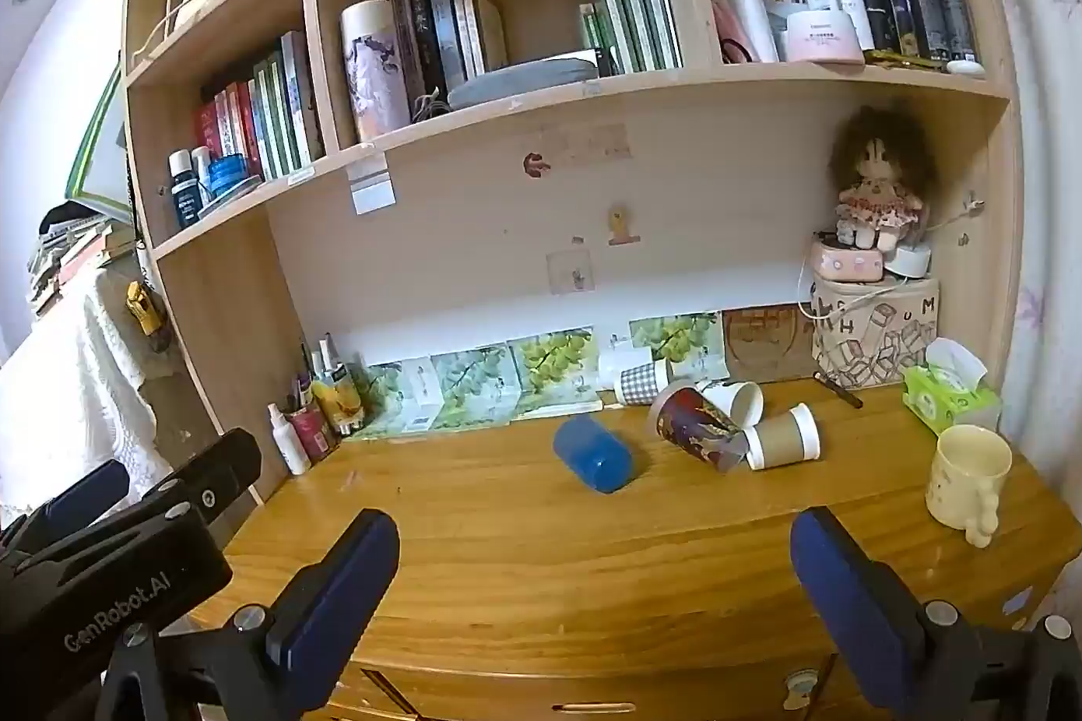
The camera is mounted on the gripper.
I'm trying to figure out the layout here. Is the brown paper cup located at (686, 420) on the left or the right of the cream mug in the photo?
Left.
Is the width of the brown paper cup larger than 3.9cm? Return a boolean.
True
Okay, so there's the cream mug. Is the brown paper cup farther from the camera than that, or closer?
Farther.
